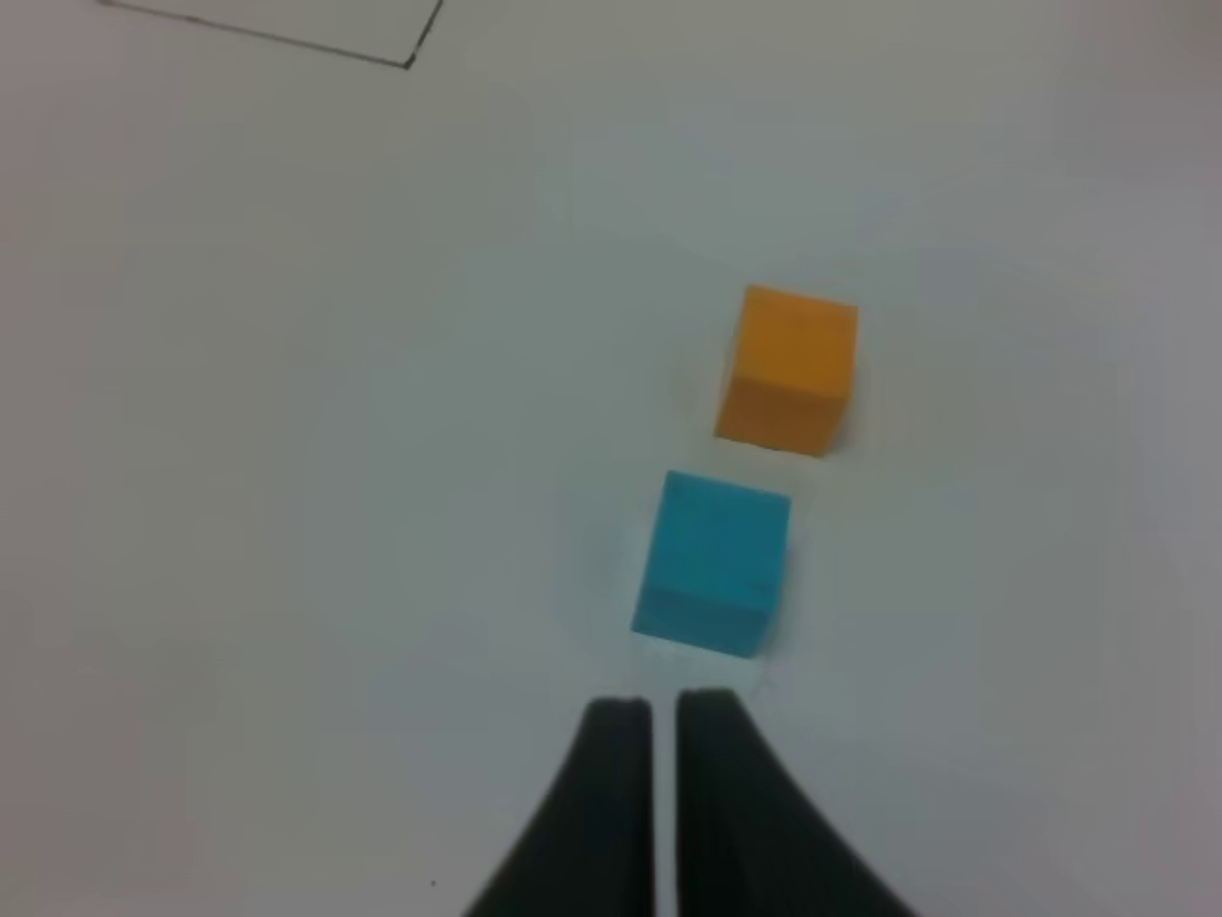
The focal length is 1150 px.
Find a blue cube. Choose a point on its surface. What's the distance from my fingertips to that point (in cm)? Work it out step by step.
Where the fingertips would meet: at (651, 761), depth: about 12.0 cm
Blue cube: at (711, 554), depth: about 34.8 cm
Forward = object depth - fingertip depth = 34.8 - 12.0 = 22.8 cm
Right of the fingertips: about 2.7 cm
Down from the fingertips: about -0.4 cm
Distance = sqrt(forward^2 + right^2 + down^2) = sqrt(22.8^2 + 2.7^2 + (-0.4)^2) = 23.0 cm
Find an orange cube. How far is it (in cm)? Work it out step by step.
Position in the image: (787, 369)
Opposite edges: (775, 450), (808, 297)
Size in pixels = sqrt((808 - 775)^2 + (450 - 297)^2) = 157 px
Real size: about 5.5 cm
Depth = focal length * real size / size in pixels = 1150 * 5.5 / 157 = 40.3 cm
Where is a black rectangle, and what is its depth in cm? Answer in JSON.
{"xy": [411, 58], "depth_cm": 51.3}
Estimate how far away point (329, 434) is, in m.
0.40
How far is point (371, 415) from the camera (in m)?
0.41
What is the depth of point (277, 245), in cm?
44.5
